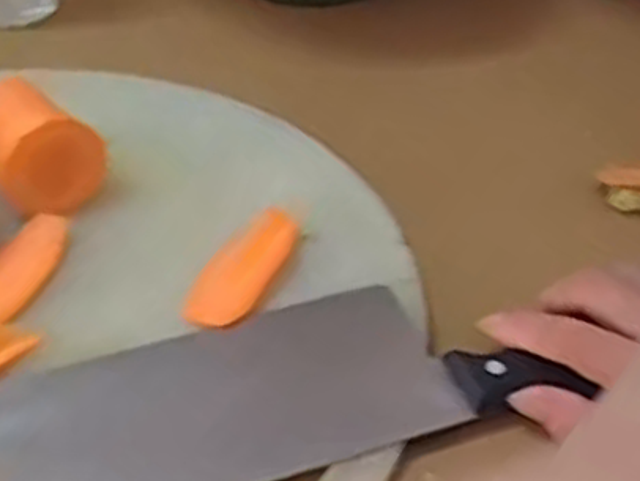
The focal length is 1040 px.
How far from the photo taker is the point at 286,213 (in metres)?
0.50

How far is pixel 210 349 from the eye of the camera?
43.4 centimetres

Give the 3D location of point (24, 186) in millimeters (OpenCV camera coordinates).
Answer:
(-129, -24, 468)

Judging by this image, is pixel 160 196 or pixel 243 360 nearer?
pixel 243 360

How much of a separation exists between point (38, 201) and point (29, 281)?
0.128 feet

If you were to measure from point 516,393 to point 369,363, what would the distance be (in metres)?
0.06

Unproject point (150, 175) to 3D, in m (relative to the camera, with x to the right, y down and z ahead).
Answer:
(-0.082, -0.032, 0.512)

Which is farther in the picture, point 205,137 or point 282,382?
point 205,137

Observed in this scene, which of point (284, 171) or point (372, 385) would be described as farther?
point (284, 171)

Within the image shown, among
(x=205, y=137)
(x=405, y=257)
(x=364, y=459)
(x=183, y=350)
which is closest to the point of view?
(x=364, y=459)

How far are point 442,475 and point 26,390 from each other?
0.16 metres

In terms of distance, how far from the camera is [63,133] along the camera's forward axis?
1.528 ft

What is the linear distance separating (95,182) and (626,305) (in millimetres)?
244

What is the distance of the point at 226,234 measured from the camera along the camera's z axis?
19.54 inches

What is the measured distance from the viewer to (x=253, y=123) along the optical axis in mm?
550

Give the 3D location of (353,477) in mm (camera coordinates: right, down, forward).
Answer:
(13, 87, 386)

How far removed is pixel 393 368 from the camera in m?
0.43

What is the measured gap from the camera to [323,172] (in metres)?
0.52

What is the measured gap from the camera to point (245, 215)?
0.51 metres

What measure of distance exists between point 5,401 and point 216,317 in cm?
8.7

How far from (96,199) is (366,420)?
17.0cm

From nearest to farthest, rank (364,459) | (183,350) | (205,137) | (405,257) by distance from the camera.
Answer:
1. (364,459)
2. (183,350)
3. (405,257)
4. (205,137)

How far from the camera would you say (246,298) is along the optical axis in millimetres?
446
